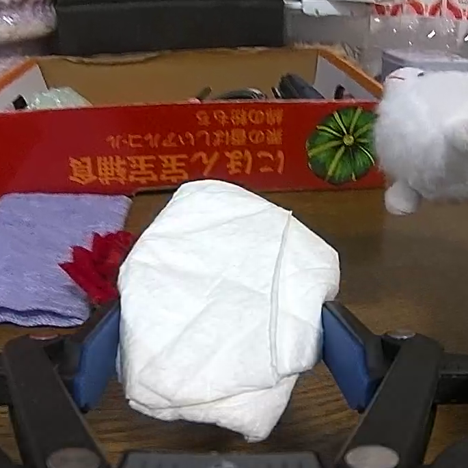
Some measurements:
Query: If this photo were flipped left-to-right, would the purple pouch appear to the left or right of the white folded tissue pack?
Result: Right
Query: Advising a photographer using on-camera flash on two matching objects: which risks being overexposed, the white folded tissue pack or the purple pouch?
Result: The white folded tissue pack
Query: If a gripper meant to grasp the leftmost of the white folded tissue pack or the purple pouch in the image slipped onto the other one, which did it end up grasping?
Result: The white folded tissue pack
